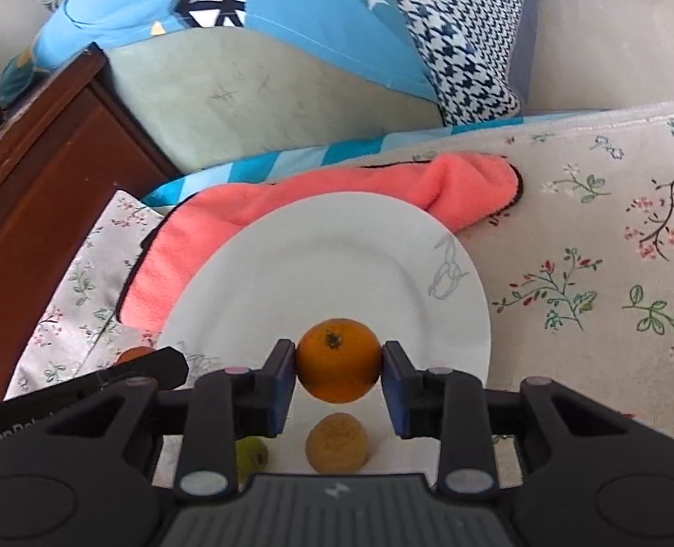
distance from the yellowish fruit located at x=336, y=443 to pixel x=432, y=64?
Answer: 327 mm
Tell me: pixel x=632, y=60 or the yellowish fruit located at x=336, y=443, which is nearer the camera?
Answer: the yellowish fruit located at x=336, y=443
Checking: how far is the small green fruit located at x=253, y=454 from my camera right now?
Answer: 197 mm
Range to pixel x=432, y=64?
Answer: 363 mm
